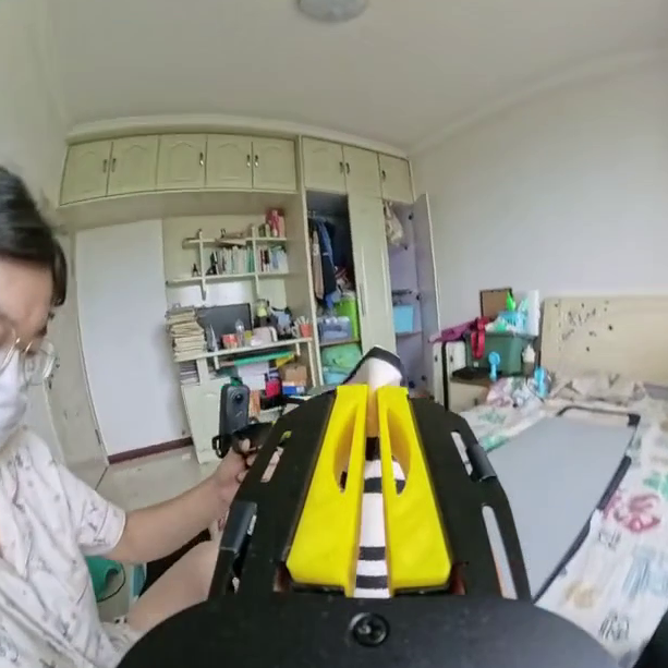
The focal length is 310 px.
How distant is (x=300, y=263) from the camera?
14.022 ft

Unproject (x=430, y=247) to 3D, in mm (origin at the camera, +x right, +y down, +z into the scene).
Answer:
(1443, -1360, 4520)

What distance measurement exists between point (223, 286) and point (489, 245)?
3708 mm

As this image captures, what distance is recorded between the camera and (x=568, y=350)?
274.2 cm

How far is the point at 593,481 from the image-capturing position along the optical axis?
0.939 m

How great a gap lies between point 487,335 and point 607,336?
4.447 ft

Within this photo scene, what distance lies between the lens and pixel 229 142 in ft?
11.552

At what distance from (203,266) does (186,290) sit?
1.403 ft

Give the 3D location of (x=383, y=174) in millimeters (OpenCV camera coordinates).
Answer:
(680, -2467, 4440)

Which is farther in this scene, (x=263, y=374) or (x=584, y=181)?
(x=263, y=374)

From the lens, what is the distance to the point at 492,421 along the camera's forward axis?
200.9cm

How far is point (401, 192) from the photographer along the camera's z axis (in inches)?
181.73

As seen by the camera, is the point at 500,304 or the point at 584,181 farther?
the point at 500,304

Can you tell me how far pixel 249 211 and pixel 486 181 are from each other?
130.65 inches

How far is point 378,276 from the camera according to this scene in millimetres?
4499

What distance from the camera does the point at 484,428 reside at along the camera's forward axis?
1.880m

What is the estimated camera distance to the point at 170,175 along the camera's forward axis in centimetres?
322.8

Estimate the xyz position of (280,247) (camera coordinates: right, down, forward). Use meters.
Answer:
(-0.811, -1.307, 4.602)

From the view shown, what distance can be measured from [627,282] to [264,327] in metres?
4.247

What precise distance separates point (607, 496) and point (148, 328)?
4.917m
